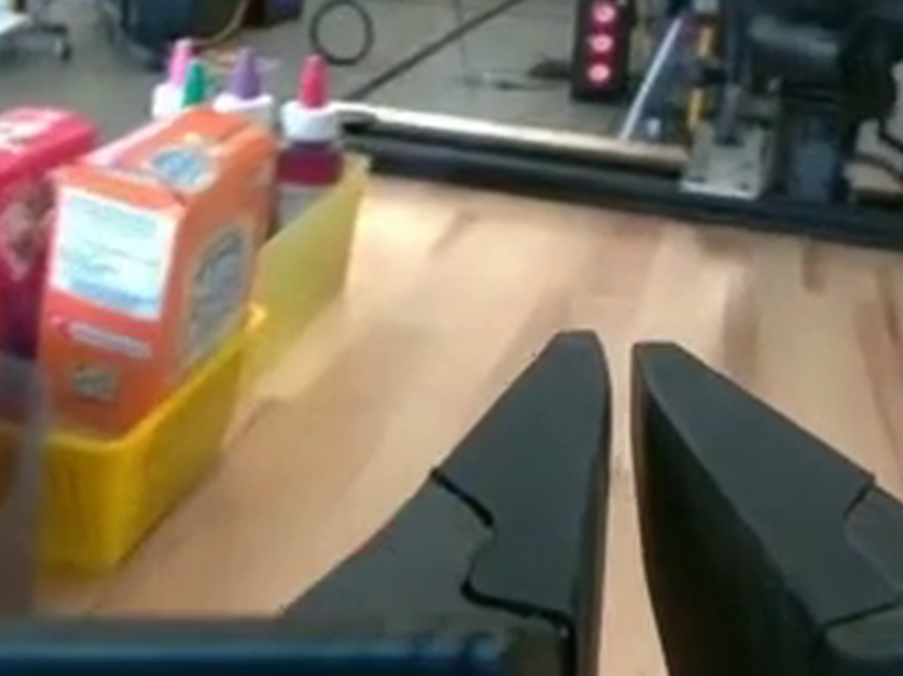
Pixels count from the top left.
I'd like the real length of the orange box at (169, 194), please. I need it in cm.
9.3 cm or so.
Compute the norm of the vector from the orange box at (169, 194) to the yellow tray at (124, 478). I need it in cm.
approx 7.9 cm
